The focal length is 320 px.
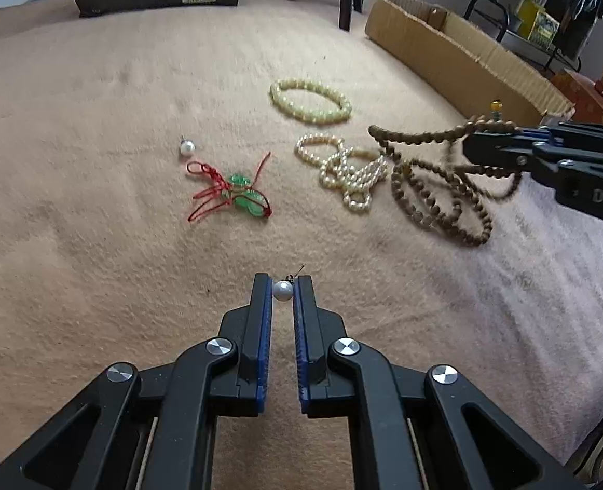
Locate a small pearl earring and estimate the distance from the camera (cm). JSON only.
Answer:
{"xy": [283, 289], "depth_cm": 14.1}

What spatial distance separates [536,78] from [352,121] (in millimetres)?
314

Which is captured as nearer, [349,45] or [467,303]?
[467,303]

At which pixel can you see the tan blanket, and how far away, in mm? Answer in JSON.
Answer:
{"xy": [45, 187], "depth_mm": 144}

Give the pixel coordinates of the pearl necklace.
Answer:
[343,171]

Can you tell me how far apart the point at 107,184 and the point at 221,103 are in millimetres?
105

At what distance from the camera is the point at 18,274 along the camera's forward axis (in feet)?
0.383

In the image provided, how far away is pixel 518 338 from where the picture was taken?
0.535ft

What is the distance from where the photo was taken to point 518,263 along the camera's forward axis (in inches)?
7.63

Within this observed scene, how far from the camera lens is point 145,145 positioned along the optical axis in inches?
6.96

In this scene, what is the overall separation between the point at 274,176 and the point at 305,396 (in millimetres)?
138

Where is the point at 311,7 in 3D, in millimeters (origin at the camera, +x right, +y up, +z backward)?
(21, 355, -387)

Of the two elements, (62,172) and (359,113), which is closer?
(62,172)

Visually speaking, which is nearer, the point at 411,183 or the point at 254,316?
the point at 254,316

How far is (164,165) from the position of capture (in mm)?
172

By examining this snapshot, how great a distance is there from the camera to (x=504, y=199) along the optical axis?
0.226 metres

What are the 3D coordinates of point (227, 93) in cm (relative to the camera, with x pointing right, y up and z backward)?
(-5.6, 11.5, -22.0)

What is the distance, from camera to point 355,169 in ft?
0.655

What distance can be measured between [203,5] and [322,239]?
373 mm

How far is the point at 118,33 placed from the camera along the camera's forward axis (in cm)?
24.9
